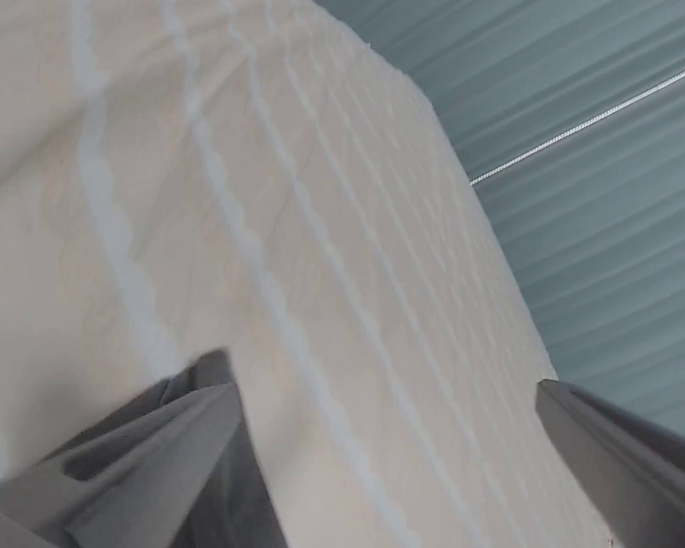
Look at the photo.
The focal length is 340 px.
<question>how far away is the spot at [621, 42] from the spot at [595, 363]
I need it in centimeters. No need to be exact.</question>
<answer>The actual distance between the spot at [595, 363] and the spot at [621, 42] is close to 133 cm.</answer>
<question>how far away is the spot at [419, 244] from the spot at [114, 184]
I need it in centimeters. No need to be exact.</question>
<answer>The actual distance between the spot at [114, 184] and the spot at [419, 244] is close to 35 cm.</answer>
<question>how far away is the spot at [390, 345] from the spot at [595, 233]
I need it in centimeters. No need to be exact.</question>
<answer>The actual distance between the spot at [595, 233] and the spot at [390, 345] is close to 127 cm.</answer>
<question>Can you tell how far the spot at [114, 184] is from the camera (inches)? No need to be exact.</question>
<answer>From the viewpoint of this photo, the spot at [114, 184] is 5 in away.</answer>
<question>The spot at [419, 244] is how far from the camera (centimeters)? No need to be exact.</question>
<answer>In this image, the depth of the spot at [419, 244] is roughly 43 cm.</answer>
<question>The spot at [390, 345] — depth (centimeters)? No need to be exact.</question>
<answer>From the viewpoint of this photo, the spot at [390, 345] is 28 cm away.</answer>
